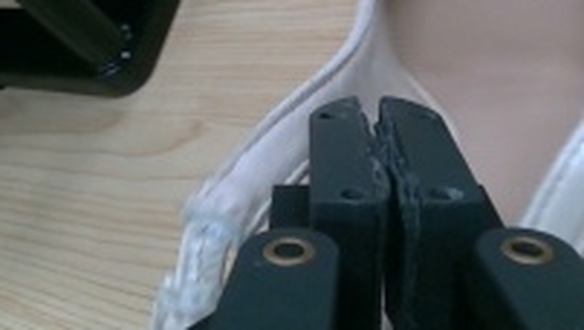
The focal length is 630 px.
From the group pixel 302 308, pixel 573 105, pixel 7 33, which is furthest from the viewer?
pixel 7 33

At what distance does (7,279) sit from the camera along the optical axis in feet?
0.69

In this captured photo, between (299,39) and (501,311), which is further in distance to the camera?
(299,39)

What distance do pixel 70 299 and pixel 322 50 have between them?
0.360 feet

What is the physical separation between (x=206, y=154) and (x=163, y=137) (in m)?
0.02

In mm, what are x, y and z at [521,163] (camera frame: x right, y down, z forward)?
(60, 0, 162)

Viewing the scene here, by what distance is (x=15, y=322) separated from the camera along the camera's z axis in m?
0.20

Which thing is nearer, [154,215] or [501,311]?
[501,311]

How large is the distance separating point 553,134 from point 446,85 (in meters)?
0.03

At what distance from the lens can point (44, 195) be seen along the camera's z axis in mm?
219

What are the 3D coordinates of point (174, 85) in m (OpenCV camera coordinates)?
(-0.040, -0.028, 0.217)

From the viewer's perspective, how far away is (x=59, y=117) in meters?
0.23

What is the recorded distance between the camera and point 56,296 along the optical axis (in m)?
0.20

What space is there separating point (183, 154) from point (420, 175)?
132mm

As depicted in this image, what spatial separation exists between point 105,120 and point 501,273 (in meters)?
0.18

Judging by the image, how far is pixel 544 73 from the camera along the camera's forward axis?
0.17m

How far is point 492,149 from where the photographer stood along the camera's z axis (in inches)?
6.56

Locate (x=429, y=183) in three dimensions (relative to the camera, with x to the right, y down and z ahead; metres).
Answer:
(0.018, 0.002, 0.081)

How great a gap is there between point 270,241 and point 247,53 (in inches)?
5.73

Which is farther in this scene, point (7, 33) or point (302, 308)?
point (7, 33)

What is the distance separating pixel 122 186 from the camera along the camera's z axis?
0.21 metres

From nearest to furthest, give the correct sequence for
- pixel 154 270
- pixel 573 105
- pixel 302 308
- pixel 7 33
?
1. pixel 302 308
2. pixel 573 105
3. pixel 154 270
4. pixel 7 33

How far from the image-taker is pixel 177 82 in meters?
0.22
